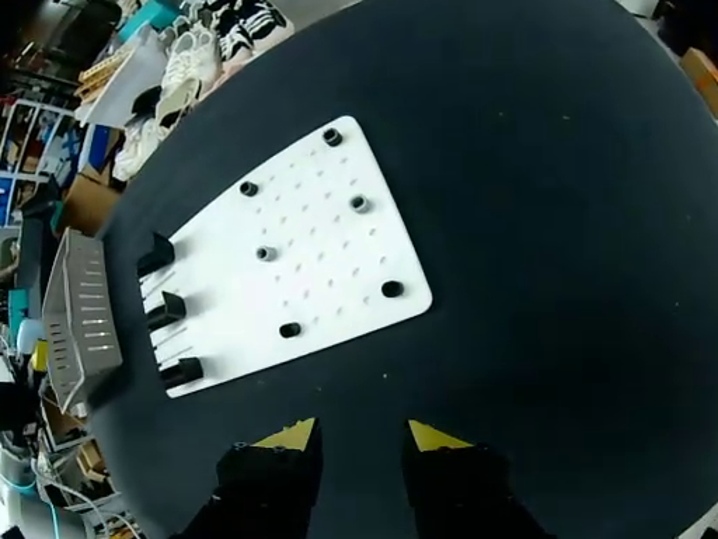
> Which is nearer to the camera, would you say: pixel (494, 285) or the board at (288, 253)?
pixel (494, 285)
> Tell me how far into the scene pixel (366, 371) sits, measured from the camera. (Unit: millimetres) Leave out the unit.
198
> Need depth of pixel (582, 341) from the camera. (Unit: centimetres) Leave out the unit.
15.0
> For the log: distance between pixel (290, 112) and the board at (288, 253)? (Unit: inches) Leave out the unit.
5.3
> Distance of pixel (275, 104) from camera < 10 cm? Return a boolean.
false
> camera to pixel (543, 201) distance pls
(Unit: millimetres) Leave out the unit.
167
